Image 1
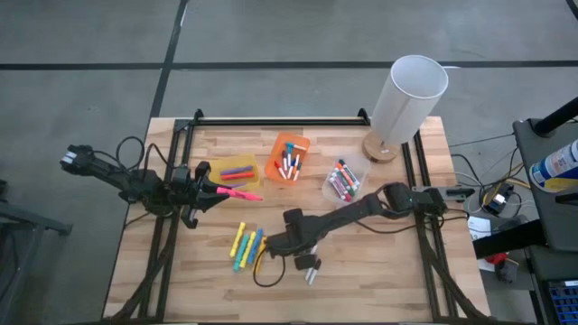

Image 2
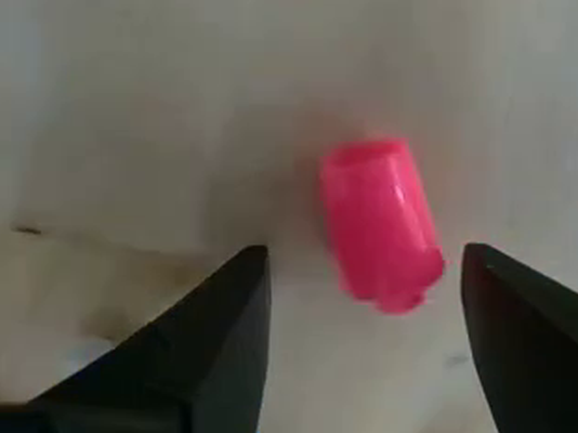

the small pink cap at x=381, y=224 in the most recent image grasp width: 1.9 cm
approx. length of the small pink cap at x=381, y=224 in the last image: 3.2 cm
